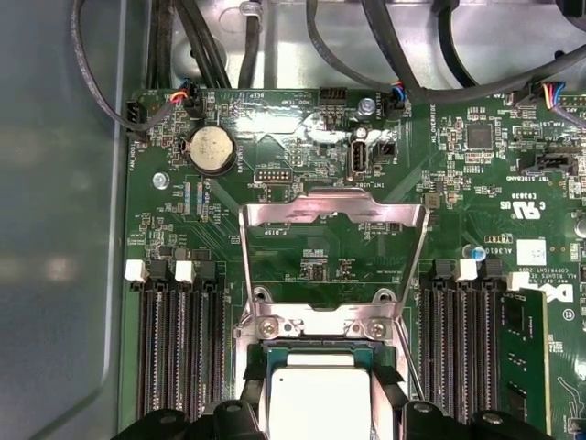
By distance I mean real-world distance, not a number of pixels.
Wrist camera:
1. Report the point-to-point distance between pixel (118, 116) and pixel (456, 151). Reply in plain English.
The estimated distance from pixel (456, 151) to pixel (118, 116) is 14.7 centimeters.
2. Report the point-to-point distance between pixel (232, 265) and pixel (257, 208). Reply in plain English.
The estimated distance from pixel (257, 208) to pixel (232, 265) is 5.4 centimeters.
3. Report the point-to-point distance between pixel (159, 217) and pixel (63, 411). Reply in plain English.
The estimated distance from pixel (63, 411) to pixel (159, 217) is 8.2 centimeters.
